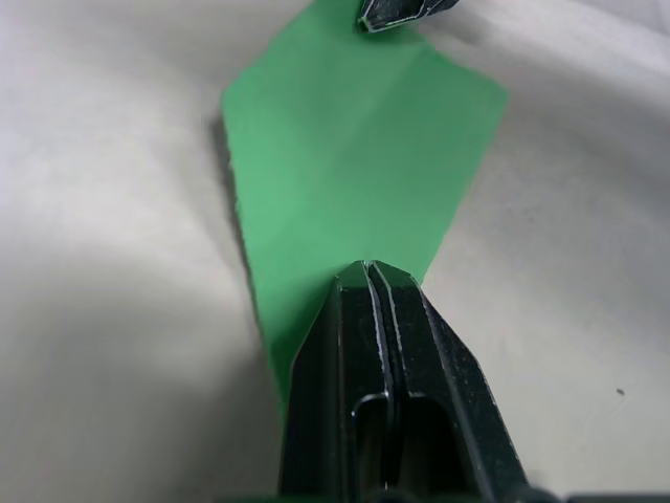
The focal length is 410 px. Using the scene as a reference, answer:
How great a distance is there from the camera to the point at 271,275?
0.311 feet

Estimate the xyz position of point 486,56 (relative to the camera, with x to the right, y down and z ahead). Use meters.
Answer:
(0.064, -0.082, 0.172)

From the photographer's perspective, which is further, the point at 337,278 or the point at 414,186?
the point at 414,186

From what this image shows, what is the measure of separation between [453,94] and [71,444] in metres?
0.140

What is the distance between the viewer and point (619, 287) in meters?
0.117

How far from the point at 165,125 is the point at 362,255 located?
0.211 ft

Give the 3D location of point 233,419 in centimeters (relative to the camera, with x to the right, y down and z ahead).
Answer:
(-1.9, 3.2, 7.8)

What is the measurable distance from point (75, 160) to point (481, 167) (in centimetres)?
11.5

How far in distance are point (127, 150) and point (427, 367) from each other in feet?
0.302

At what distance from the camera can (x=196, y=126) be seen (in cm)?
11.3

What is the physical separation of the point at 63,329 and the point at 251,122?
6.7 cm

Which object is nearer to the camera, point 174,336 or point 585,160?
point 174,336

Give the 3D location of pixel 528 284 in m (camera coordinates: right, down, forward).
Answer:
(0.053, 0.009, 0.112)

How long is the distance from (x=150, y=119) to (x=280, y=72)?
39mm

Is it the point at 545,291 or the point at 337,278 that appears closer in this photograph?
the point at 337,278

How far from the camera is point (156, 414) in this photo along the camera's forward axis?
0.077m

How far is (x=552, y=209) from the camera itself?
13.0 cm

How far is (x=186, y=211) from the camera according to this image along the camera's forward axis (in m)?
0.101

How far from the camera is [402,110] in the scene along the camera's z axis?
0.129 metres

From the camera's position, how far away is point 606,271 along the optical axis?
11.9cm

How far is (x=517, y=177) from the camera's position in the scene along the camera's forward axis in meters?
0.134
